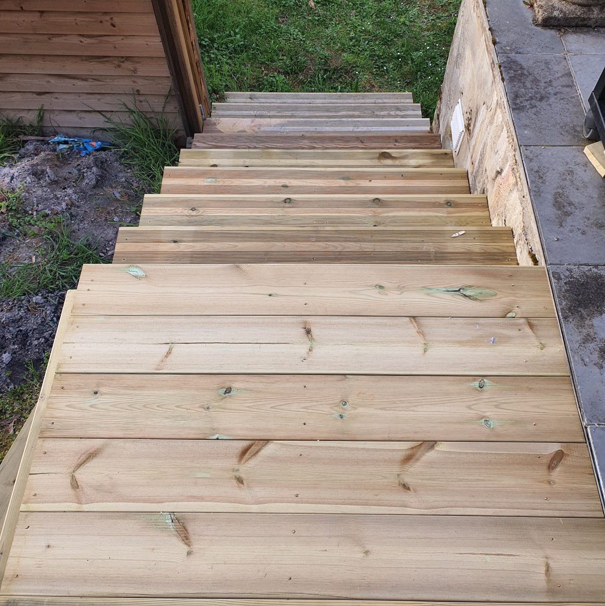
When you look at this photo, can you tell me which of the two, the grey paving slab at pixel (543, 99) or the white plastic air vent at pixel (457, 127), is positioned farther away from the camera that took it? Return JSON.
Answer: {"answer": "white plastic air vent"}
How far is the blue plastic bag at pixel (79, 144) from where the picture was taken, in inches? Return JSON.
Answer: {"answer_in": 109.9}
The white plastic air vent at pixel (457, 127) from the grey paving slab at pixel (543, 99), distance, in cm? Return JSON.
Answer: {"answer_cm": 51.1}
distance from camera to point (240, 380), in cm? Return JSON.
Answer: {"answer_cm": 147.3}
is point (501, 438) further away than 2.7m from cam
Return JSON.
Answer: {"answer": false}
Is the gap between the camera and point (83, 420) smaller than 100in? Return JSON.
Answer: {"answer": true}
